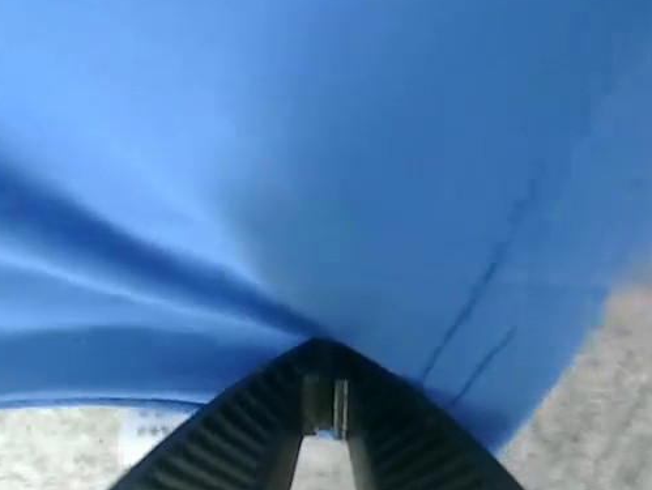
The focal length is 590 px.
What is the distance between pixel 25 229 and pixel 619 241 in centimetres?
10.7

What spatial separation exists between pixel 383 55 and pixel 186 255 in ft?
0.179

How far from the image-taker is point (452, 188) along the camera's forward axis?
99 millimetres

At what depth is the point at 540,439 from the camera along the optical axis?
139 millimetres

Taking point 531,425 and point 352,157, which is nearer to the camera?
point 352,157

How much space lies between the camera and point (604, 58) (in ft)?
0.264

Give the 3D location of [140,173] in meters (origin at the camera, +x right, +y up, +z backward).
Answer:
(-0.033, 0.013, -0.108)

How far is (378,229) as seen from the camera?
0.107 m

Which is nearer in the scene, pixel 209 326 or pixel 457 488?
pixel 457 488

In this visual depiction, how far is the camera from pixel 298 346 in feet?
0.410

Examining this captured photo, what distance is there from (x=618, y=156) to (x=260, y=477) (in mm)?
75

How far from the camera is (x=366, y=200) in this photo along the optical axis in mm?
104

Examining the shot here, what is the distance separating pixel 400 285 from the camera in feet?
0.372

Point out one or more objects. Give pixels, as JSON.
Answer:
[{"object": "small white label", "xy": [152, 439]}]

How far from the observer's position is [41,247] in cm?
11.6

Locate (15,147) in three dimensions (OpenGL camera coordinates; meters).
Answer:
(-0.054, 0.017, -0.108)

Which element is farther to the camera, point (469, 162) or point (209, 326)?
point (209, 326)

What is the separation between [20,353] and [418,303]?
0.284ft
